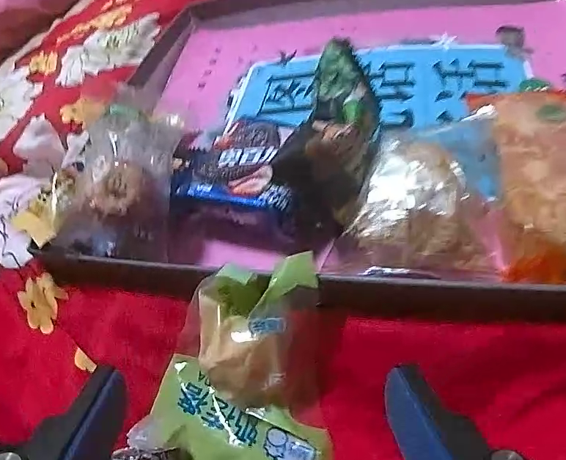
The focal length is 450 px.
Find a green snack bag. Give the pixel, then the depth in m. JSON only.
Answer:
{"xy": [243, 400], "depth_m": 0.138}

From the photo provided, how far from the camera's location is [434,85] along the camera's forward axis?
0.706ft

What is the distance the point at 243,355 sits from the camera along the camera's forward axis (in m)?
0.13

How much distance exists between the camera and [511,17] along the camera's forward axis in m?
0.23

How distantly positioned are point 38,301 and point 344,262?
0.491 feet

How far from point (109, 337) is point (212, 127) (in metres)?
0.13

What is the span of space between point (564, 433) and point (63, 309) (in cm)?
20.3

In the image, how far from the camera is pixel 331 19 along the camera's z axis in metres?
0.28

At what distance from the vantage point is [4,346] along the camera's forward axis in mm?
191

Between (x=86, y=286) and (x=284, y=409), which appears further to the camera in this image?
(x=86, y=286)

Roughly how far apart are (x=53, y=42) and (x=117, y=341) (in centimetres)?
39.9

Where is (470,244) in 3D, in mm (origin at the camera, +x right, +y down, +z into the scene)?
(61, 4, 138)

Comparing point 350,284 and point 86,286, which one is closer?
point 350,284

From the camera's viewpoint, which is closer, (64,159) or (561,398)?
(561,398)

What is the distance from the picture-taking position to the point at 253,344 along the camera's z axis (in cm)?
13.1

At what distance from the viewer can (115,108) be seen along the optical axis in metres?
0.18

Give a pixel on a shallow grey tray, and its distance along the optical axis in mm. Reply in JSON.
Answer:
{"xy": [493, 301], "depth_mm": 121}

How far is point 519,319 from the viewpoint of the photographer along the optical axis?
0.12m

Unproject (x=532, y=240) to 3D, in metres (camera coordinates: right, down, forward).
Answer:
(0.079, 0.002, 0.127)
